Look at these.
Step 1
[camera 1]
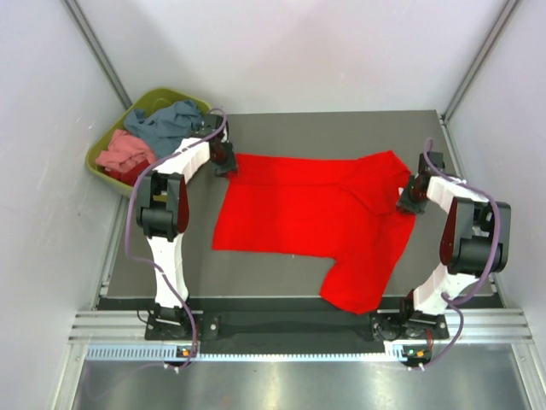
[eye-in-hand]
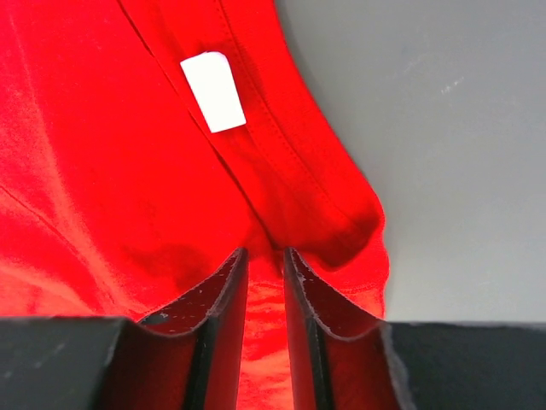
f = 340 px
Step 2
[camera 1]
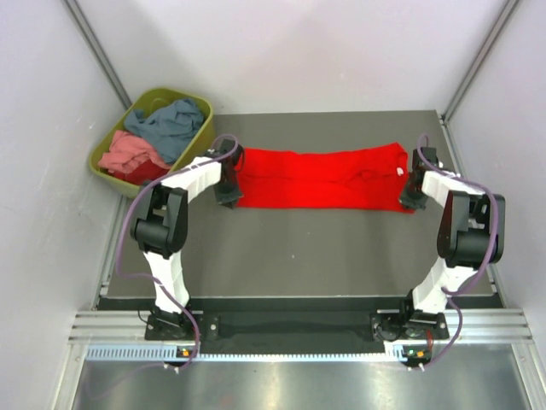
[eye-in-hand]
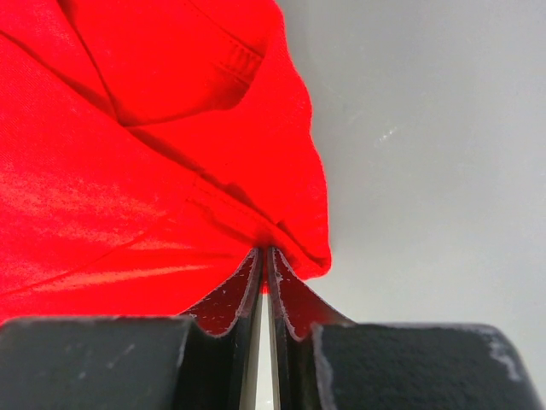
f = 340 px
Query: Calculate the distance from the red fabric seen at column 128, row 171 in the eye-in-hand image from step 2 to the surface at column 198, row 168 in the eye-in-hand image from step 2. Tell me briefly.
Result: 0.026 m or so.
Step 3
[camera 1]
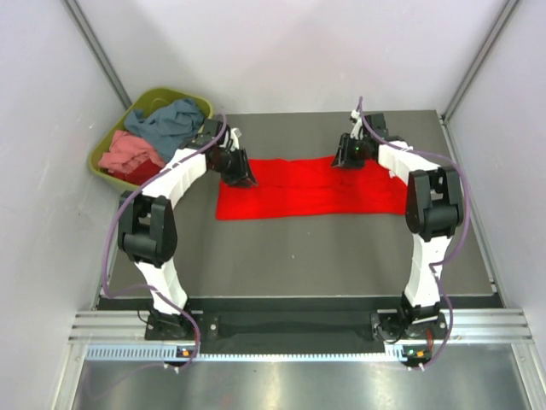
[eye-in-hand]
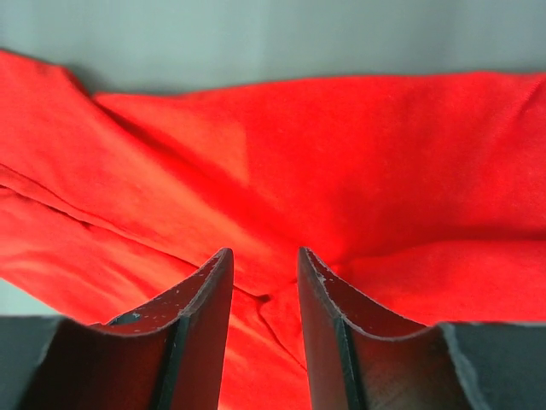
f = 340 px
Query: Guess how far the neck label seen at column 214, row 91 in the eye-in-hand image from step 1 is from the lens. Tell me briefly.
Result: Maybe 0.114 m.
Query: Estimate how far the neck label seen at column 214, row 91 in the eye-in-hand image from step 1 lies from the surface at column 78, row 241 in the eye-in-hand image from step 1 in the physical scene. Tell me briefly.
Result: 0.096 m
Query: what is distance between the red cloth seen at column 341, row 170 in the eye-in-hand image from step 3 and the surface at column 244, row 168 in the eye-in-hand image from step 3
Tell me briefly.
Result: Estimated: 0.056 m.
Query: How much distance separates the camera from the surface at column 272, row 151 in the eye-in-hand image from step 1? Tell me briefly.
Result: About 0.129 m.
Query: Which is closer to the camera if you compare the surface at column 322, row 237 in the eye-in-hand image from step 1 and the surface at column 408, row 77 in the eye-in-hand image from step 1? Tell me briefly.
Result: the surface at column 408, row 77 in the eye-in-hand image from step 1
